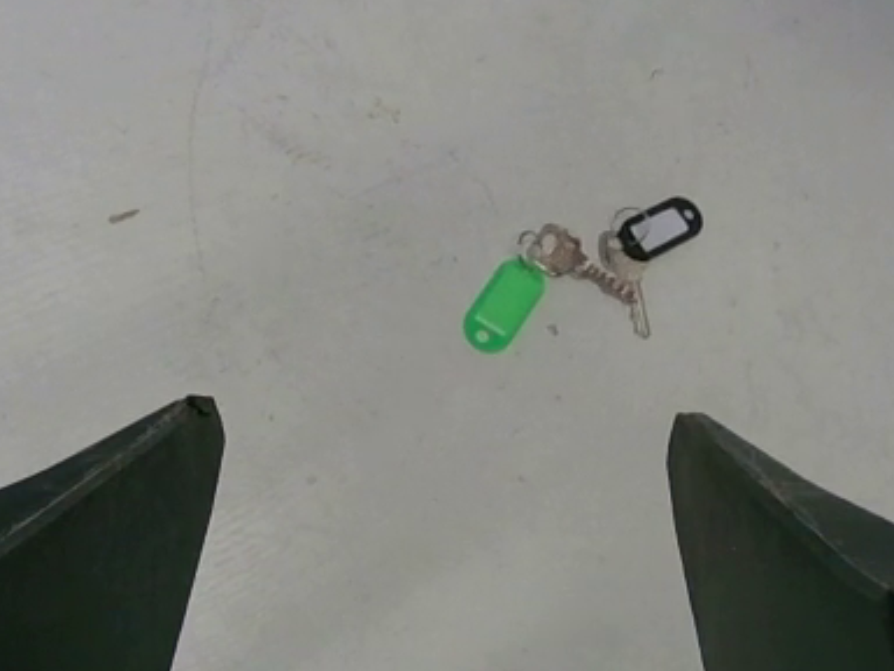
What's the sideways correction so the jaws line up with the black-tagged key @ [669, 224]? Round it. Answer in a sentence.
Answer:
Centering the tool tip on the black-tagged key @ [669, 224] calls for a sideways translation of 0.10 m right.
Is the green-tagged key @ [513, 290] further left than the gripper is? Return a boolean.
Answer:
False
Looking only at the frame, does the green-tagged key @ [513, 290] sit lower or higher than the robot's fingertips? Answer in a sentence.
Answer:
The green-tagged key @ [513, 290] is higher in the frame.
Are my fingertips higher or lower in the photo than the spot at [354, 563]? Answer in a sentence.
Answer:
The fingertips are higher in the photo.
